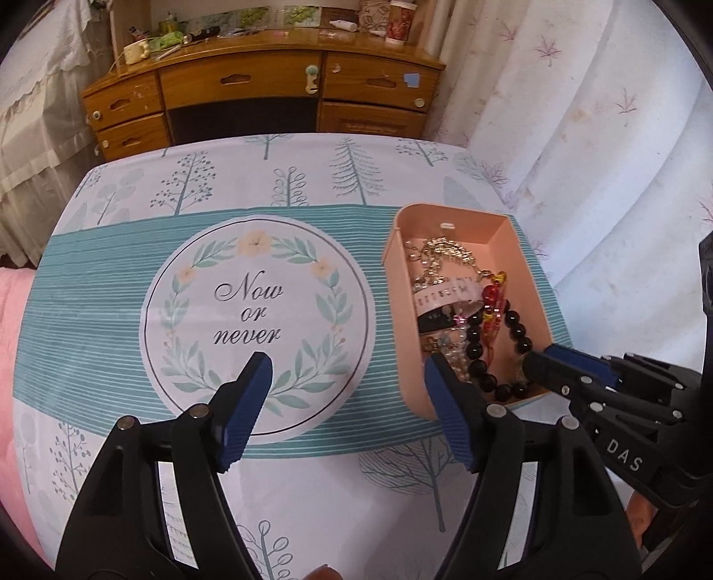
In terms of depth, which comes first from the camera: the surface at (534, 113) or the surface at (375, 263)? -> surface at (375, 263)
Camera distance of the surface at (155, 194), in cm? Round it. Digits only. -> 27
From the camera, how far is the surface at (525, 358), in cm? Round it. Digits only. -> 14
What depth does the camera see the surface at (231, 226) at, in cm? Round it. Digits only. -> 25
